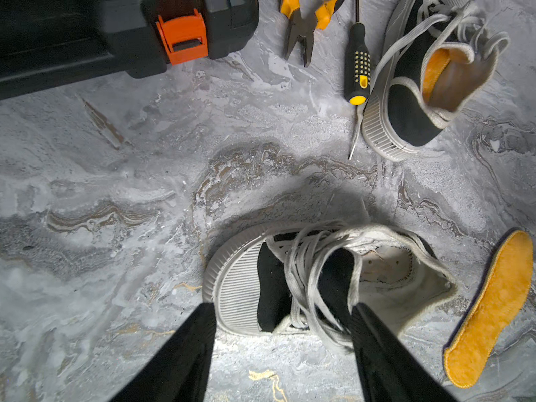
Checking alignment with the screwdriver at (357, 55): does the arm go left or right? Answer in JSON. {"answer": "right"}
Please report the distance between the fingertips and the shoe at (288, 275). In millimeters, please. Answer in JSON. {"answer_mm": 83}
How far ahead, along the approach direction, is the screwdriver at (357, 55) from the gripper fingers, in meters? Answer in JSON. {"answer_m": 0.238}
